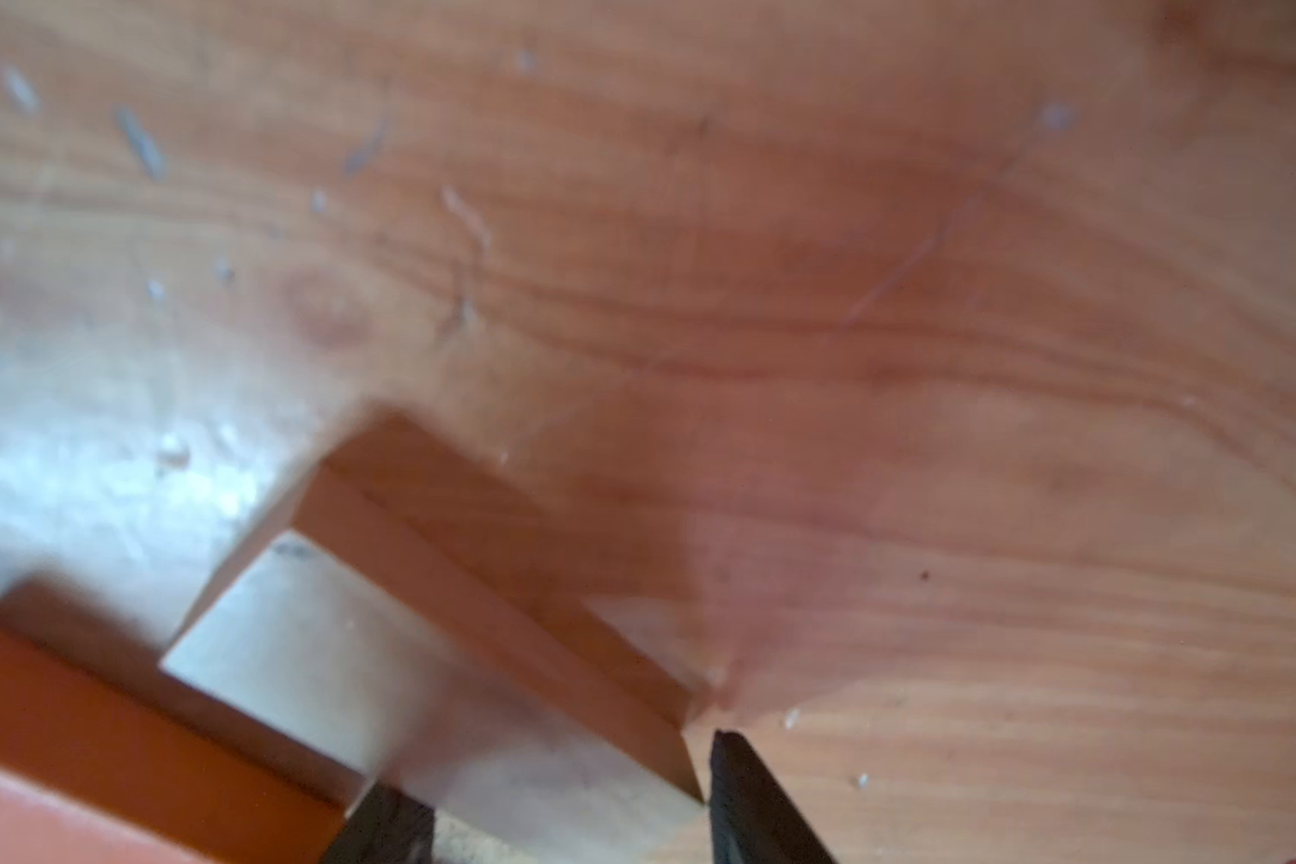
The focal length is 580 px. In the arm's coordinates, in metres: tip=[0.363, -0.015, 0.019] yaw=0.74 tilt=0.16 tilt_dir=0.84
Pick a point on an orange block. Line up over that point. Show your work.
Orange block: pixel (22, 801)
Where the gripper would land: (580, 770)
Error right in the picture ≈ -0.072 m
Error up in the picture ≈ 0.017 m, ignoring height (the point only appears below the landing spot because of the viewpoint)
Picture right, in the arm's axes = (cos(yaw), sin(yaw)) = (cos(0.74), sin(0.74)) = (0.738, 0.674)
Picture up, in the arm's axes = (-sin(yaw), cos(yaw)) = (-0.674, 0.738)
Move = error right · picture right + error up · picture up = -0.072 · (0.738, 0.674) + 0.017 · (-0.674, 0.738) = (-0.065, -0.036) m
Target = tip + move = (0.363, -0.015) + (-0.065, -0.036) = (0.298, -0.051) m
Length of the move = √((-0.065)² + (-0.036)²) = 0.074 m
Lined up already (within 0.02 m)? 0.074 ≥ 0.02, so no
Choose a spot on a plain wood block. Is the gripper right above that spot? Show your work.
Plain wood block: pixel (343, 636)
Where the gripper would land: (580, 770)
Error right in the picture ≈ -0.031 m
Error up in the picture ≈ 0.038 m
Picture right, in the arm's axes = (cos(yaw), sin(yaw)) = (cos(0.74), sin(0.74)) = (0.738, 0.674)
Picture up, in the arm's axes = (-sin(yaw), cos(yaw)) = (-0.674, 0.738)
Move = error right · picture right + error up · picture up = -0.031 · (0.738, 0.674) + 0.038 · (-0.674, 0.738) = (-0.048, 0.007) m
Target = tip + move = (0.363, -0.015) + (-0.048, 0.007) = (0.315, -0.008) m
Length of the move = √((-0.048)² + 0.007²) = 0.049 m
Lined up (within 0.02 m)? 0.049 ≥ 0.02, so no
